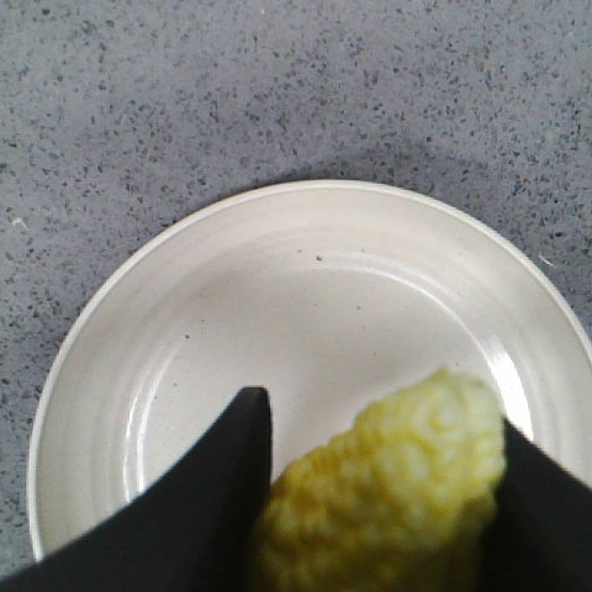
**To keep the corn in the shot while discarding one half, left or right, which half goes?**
left

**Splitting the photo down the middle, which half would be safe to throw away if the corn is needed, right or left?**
left

